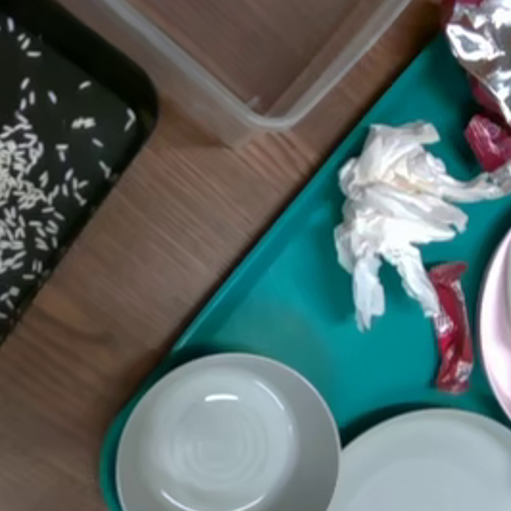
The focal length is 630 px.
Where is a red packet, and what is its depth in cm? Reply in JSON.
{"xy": [450, 325], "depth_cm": 39.3}
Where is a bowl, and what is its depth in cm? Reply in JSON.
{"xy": [227, 467], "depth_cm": 37.6}
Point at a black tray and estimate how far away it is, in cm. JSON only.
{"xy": [87, 108], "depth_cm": 34.9}
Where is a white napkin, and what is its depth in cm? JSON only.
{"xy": [394, 208], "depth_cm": 34.7}
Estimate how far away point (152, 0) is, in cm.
35.8
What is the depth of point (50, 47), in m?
0.343
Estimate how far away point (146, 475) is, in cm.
36.1
